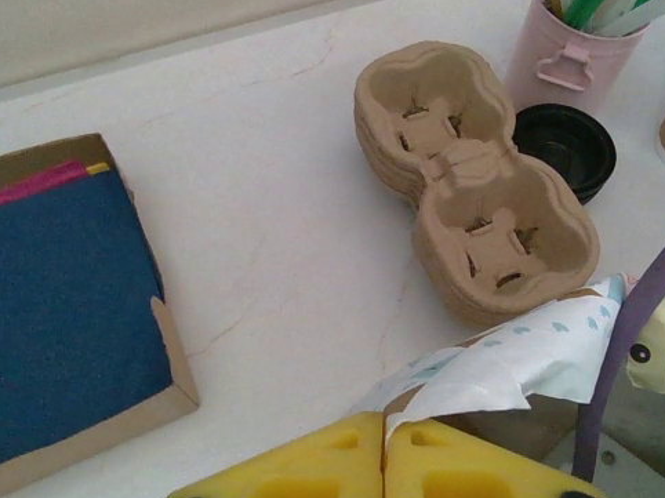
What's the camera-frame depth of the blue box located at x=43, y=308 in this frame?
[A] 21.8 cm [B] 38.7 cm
B
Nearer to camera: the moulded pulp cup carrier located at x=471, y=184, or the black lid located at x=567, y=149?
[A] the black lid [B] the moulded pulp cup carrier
B
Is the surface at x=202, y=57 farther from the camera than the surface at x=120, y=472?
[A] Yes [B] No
A
